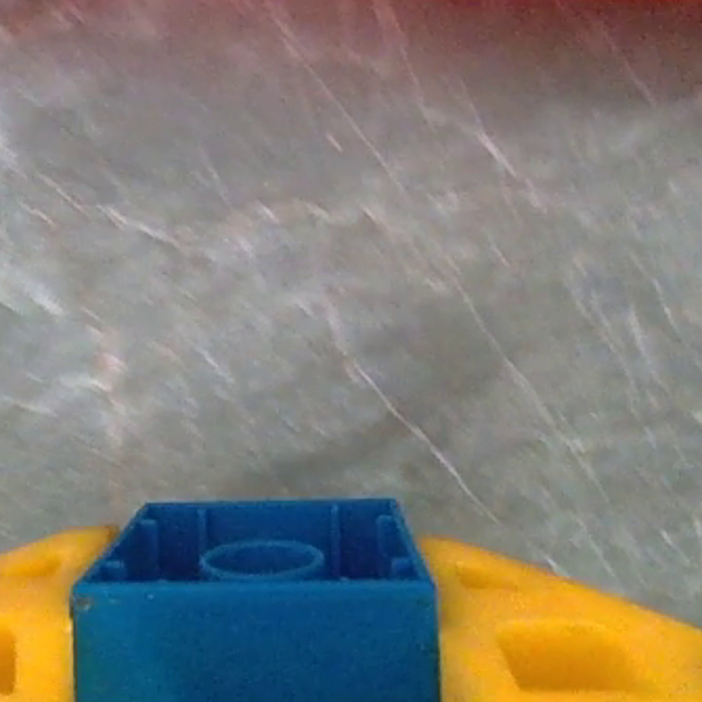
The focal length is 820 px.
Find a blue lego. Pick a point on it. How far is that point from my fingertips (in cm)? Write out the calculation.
Where the fingertips would meet: at (273, 575), depth ≈ 9.3 cm
Blue lego: at (258, 635), depth ≈ 6.0 cm
Forward = object depth − fingertip depth = 6.0 − 9.3 = -3.3 cm
Right of the fingertips ≈ -0.1 cm
Down from the fingertips ≈ -0.8 cm
Distance = √(forward² + right² + down²) = √((-3.3)² + (-0.1)² + (-0.8)²) = 3.4 cm
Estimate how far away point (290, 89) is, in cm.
13.3
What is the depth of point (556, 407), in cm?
12.2
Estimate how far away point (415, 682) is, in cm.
6.2
